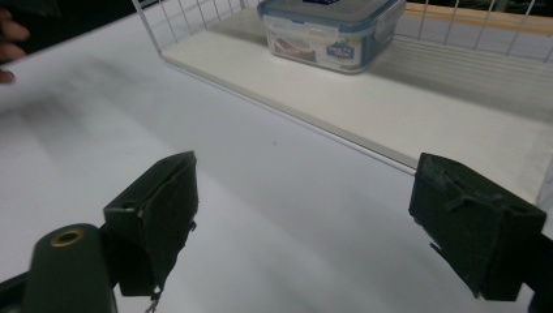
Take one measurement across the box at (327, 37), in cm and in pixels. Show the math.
True size ≈ 12.1 cm
Opposite edges: (268, 37), (391, 37)
Size in the image = 391 − 268 = 123 px
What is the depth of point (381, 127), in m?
0.210
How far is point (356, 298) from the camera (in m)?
0.146
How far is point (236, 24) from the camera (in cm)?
38.9
